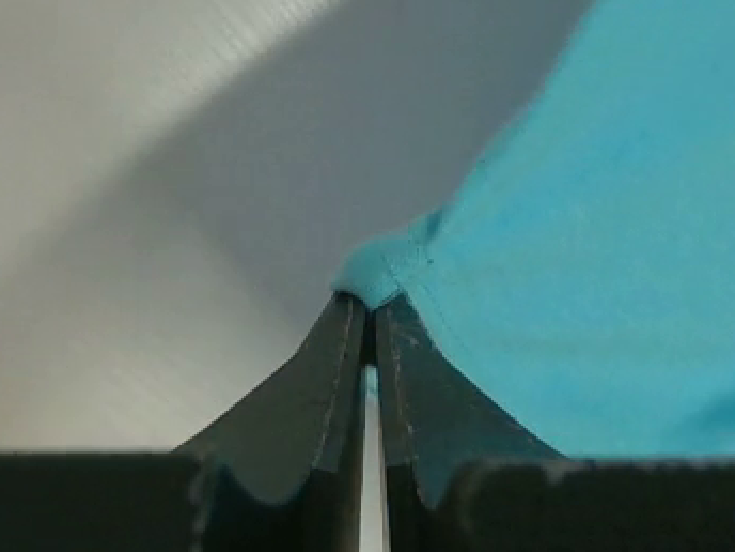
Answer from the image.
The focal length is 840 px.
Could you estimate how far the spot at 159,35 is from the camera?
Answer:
~0.293 meters
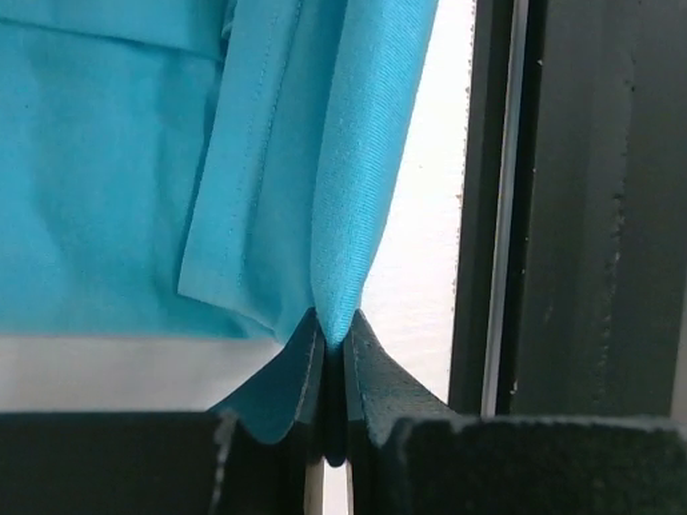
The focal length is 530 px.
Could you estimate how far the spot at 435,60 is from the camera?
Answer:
~0.215 meters
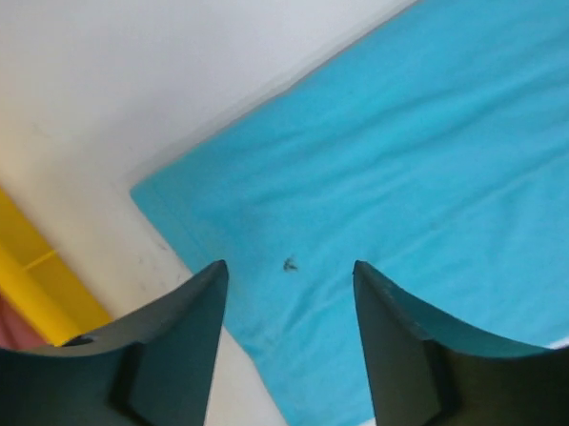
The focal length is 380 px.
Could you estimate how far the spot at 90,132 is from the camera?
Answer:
~0.261 meters
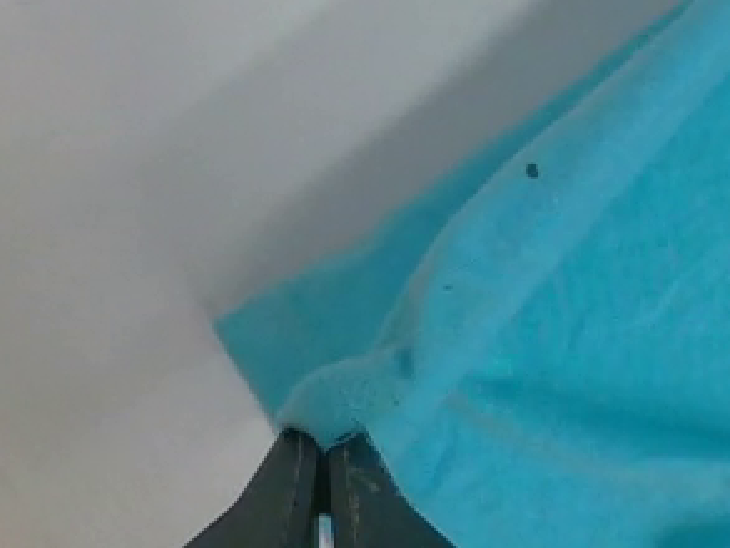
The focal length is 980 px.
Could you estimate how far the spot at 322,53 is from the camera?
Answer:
~0.222 meters
